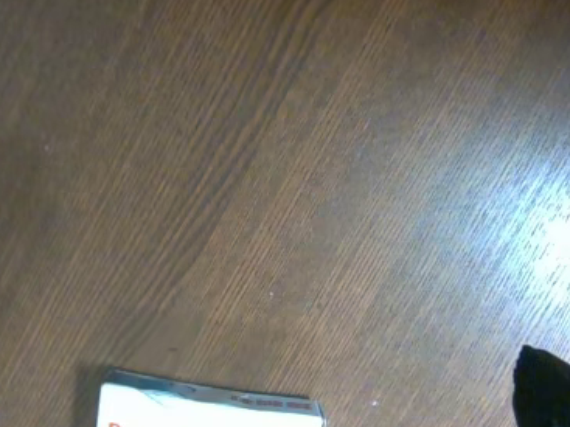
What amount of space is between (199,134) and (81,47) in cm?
8.5

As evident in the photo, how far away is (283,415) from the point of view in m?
0.273

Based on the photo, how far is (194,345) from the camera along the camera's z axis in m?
0.296

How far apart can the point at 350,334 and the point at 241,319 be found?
6.4cm

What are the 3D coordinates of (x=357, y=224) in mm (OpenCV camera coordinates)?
(41, 6, 296)

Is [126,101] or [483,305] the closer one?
[126,101]

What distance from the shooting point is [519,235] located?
302 millimetres

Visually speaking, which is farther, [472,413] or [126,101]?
[472,413]

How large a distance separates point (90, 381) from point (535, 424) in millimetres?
266

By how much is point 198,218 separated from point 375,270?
107mm

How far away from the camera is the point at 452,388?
1.011 ft

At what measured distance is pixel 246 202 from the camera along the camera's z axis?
0.953 feet

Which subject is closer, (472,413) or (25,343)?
(25,343)

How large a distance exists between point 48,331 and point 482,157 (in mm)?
272

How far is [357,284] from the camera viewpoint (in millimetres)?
299

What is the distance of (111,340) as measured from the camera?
292 millimetres

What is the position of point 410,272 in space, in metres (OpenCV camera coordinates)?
(0.071, 0.034, 0.300)

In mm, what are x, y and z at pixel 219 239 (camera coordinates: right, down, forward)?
(-38, 15, 291)

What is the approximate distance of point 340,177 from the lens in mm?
293

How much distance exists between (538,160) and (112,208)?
245 millimetres

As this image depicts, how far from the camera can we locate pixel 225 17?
280mm
